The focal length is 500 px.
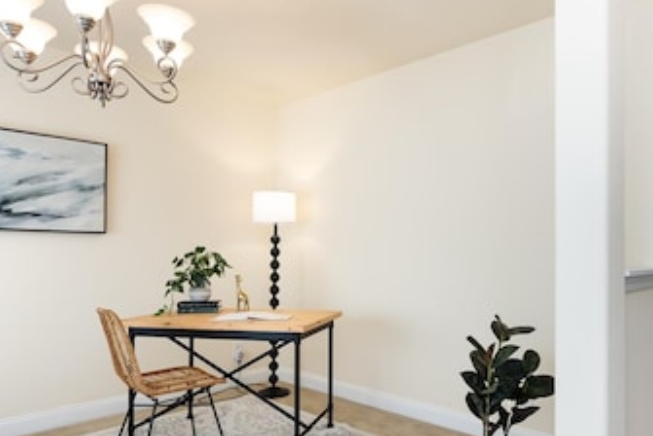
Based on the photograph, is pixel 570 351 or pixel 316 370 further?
pixel 316 370

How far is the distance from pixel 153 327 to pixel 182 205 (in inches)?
53.1

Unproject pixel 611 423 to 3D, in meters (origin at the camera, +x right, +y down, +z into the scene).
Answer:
(0.84, 0.60, 1.32)

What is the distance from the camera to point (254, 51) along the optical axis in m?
3.30

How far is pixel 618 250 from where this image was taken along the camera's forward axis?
1390 mm

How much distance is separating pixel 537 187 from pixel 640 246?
25.0 inches

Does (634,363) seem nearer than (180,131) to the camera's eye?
Yes

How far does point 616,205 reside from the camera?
4.53 ft

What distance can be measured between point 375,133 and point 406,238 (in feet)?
2.62

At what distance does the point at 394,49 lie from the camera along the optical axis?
3137 mm

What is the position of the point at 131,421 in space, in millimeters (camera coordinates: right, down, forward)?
(-971, 1057, 2705)

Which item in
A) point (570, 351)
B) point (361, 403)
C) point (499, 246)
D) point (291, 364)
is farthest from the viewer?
point (291, 364)

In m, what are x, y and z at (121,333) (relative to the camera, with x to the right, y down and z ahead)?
(-0.91, 0.55, 2.46)

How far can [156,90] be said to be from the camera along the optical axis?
381 centimetres

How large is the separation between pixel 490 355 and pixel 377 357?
151 centimetres

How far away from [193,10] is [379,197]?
1.57 metres

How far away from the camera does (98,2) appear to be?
1940mm

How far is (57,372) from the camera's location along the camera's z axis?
335 cm

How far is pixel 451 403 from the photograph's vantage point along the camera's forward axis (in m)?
2.96

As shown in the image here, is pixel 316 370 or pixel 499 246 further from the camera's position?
pixel 316 370

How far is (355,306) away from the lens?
369 cm

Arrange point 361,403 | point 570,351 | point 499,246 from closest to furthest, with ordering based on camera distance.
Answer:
point 570,351, point 499,246, point 361,403

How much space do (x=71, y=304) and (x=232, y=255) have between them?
1135mm
